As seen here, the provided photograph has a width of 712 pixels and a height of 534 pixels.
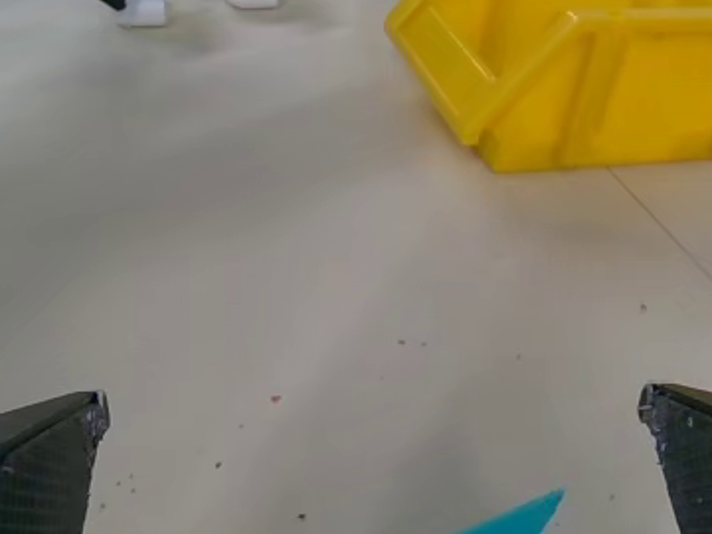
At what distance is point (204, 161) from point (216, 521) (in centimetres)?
20.2

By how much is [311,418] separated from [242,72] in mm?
257

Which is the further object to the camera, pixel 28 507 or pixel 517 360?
pixel 517 360

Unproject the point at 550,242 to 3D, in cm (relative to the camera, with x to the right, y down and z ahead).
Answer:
(8.7, -1.1, 35.3)

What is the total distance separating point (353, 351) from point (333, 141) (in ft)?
0.497

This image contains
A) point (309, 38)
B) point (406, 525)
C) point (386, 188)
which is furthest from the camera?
point (309, 38)

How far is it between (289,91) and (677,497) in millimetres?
377

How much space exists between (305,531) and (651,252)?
8.46 inches

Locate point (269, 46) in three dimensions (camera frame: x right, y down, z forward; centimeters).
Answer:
(-5.2, -13.2, 48.4)

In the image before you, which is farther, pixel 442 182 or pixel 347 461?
pixel 442 182

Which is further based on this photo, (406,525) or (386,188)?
(386,188)

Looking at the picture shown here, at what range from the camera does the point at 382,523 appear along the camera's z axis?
22.8cm

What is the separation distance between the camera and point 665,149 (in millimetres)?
399

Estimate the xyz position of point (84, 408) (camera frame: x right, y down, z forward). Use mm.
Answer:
(-34, 18, 96)

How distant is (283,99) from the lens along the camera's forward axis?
0.433 metres

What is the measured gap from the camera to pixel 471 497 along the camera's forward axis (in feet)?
0.782

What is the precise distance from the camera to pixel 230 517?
0.225 m

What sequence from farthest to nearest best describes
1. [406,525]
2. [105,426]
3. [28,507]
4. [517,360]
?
[517,360], [406,525], [105,426], [28,507]

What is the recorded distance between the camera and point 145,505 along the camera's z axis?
0.225m

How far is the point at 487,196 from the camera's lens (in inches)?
14.83

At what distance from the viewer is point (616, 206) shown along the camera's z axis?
1.249ft

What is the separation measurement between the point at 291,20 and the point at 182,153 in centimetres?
17.4

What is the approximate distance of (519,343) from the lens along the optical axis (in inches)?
11.73
